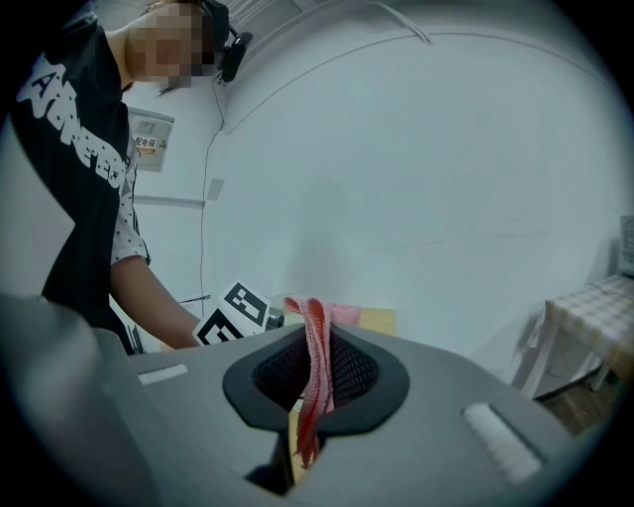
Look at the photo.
the spot at 391,318 compared to the spot at 369,200, nearer - the spot at 391,318
the spot at 301,213 compared to the spot at 249,201, nearer - the spot at 301,213
the spot at 197,246 compared to the spot at 362,173, nearer - the spot at 362,173
camera-to-spot at 299,157 distance - 0.687 m
straight-line distance the spot at 362,173 to the spot at 249,201 - 0.714 m
the spot at 301,213 to the spot at 369,200 dist - 0.324 m
